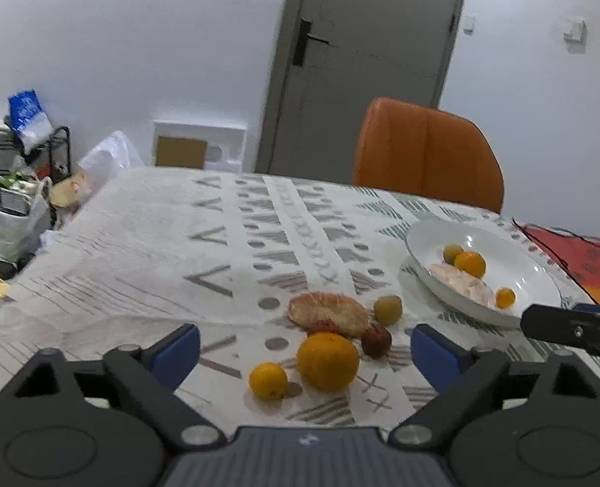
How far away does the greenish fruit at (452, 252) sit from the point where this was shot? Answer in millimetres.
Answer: 423 mm
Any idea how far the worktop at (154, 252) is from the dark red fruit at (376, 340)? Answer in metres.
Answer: 0.224 m
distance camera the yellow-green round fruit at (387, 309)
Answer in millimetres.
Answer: 313 mm
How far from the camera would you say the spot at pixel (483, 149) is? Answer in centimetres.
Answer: 89.5 cm
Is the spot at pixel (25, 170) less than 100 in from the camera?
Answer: yes
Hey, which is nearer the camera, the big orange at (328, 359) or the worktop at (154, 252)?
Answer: the big orange
